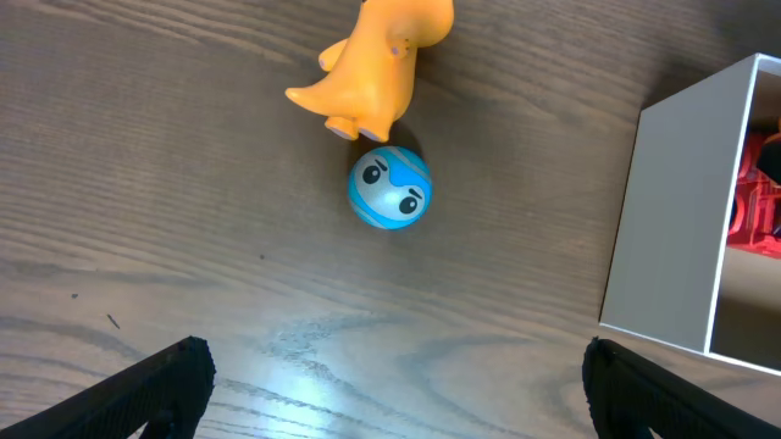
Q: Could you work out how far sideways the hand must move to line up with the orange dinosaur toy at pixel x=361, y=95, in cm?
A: 2.0cm to the left or so.
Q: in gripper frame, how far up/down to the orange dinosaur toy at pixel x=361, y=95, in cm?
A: You'd move 3.1cm up.
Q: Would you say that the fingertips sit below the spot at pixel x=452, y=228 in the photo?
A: Yes.
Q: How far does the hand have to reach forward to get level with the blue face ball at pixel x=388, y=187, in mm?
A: Around 166mm to go.
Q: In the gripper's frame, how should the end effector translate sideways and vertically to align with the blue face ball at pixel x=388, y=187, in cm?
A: You'd move 0.3cm to the left and 2.1cm down.
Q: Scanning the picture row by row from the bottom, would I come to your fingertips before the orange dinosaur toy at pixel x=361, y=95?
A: Yes.
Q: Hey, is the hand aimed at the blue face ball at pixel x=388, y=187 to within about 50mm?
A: Yes.
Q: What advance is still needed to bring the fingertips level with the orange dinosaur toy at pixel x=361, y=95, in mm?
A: Looks like 199mm.
